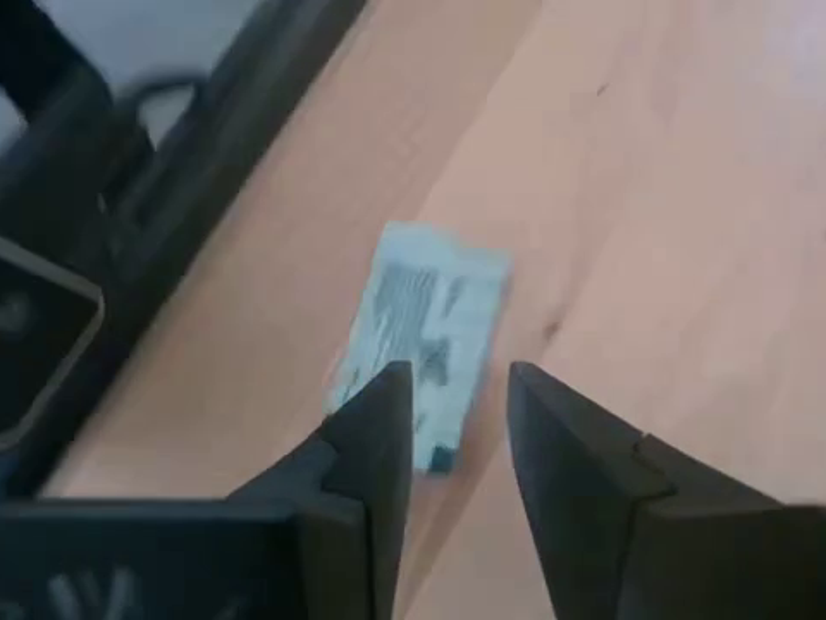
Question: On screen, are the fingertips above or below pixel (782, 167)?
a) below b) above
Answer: a) below

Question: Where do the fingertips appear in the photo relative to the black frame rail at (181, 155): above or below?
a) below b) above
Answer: a) below

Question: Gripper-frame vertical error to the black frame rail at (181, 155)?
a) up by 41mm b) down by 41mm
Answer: a) up by 41mm

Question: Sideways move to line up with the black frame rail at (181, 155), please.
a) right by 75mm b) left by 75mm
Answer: b) left by 75mm

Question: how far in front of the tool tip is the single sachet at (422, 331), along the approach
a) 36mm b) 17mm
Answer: a) 36mm

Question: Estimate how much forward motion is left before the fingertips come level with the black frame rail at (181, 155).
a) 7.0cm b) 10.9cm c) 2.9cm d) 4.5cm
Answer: a) 7.0cm

